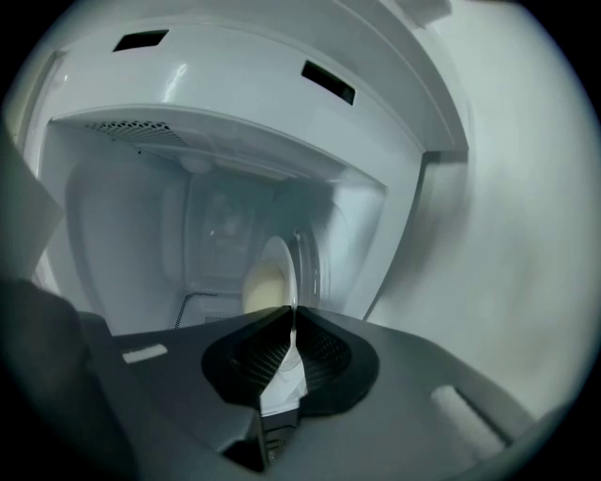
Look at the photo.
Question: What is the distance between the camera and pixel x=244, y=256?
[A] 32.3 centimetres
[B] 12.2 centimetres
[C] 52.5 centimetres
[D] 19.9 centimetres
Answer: A

